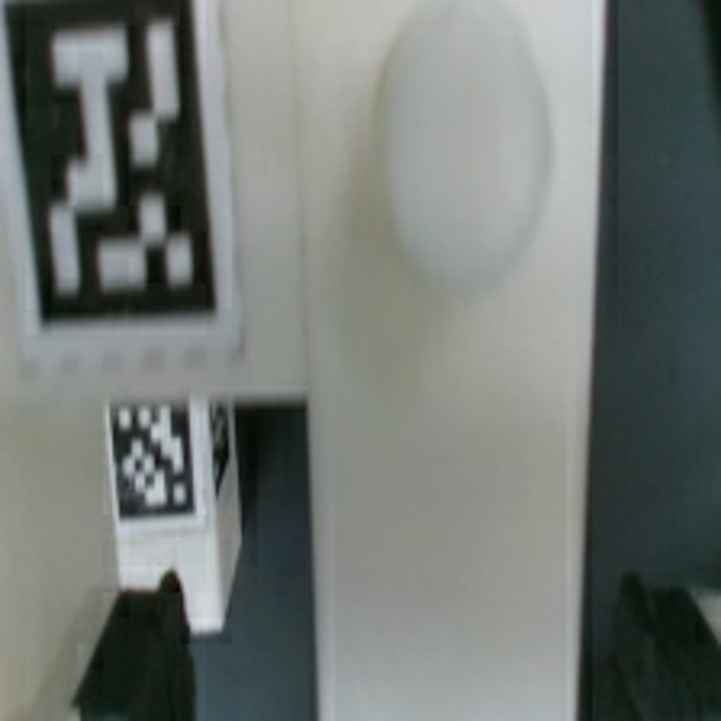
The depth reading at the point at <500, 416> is 5.4 centimeters.
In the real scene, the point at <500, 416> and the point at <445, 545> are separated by 1.0 centimeters, point to point.
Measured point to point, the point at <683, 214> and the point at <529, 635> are 12.5 centimeters apart.
